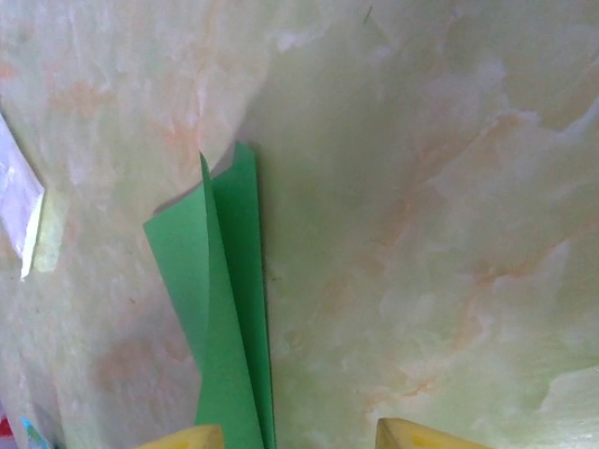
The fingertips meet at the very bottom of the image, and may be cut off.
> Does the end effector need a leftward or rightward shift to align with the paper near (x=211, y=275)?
left
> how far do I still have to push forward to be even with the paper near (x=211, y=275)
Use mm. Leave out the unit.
87
